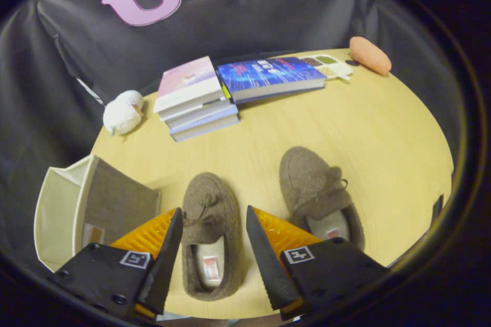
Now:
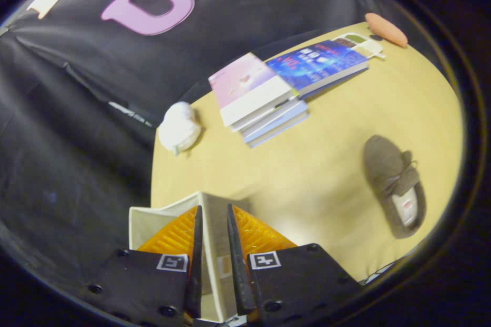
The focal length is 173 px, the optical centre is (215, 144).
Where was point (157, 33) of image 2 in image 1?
[139, 25]
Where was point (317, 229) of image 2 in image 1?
hidden
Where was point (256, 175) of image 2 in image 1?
[171, 168]
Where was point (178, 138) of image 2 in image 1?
[117, 121]
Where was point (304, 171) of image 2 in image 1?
[216, 171]
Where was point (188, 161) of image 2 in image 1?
[121, 145]
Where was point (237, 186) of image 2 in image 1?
[154, 176]
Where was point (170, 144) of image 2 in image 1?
[109, 125]
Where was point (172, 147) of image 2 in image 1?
[110, 128]
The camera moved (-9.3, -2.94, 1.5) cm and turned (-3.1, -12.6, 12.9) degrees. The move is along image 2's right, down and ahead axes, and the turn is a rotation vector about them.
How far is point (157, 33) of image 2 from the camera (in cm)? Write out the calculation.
In image 1: (139, 25)
Lens distortion: too large to triangulate
Estimated depth ≈ 50.7 cm
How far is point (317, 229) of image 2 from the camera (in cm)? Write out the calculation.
In image 1: hidden, so can't triangulate
Estimated depth ≈ 23.8 cm
